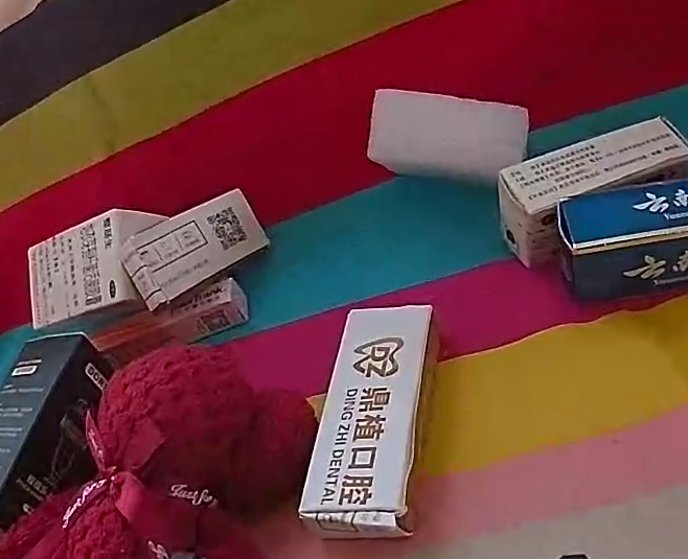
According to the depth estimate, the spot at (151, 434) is 17.4 centimeters from the camera.
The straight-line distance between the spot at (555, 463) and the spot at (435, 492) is 3.4 centimeters.
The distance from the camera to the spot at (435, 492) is 16.8 centimeters.
